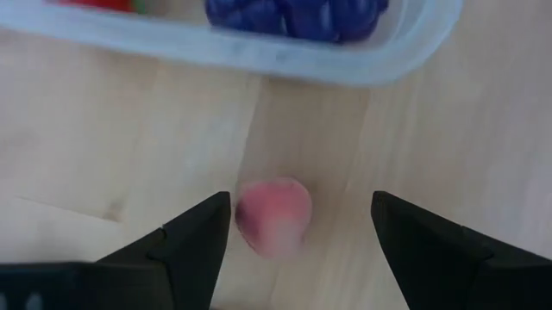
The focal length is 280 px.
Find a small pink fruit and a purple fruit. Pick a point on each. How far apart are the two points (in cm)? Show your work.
Small pink fruit: pixel (273, 216), depth ≈ 10.7 cm
Purple fruit: pixel (297, 15), depth ≈ 8.2 cm
Offset in the image plane ≈ 6.5 cm
Depth offset = 10.7 - 8.2 = 2.5 cm
Distance = √(offset in the image plane² + depth offset²) = √(6.5² + 2.5²) = 7.0 cm
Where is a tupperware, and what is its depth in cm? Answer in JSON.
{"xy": [258, 52], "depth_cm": 7.3}
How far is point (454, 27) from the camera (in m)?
0.122
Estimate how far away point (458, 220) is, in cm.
12.5
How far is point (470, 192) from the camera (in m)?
0.125
